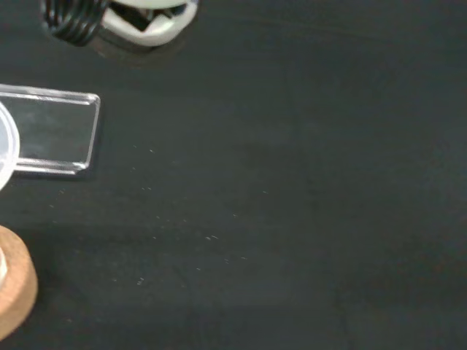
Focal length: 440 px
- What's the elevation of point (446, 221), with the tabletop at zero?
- about 0.0 cm
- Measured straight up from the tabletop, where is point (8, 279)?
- about 2.9 cm
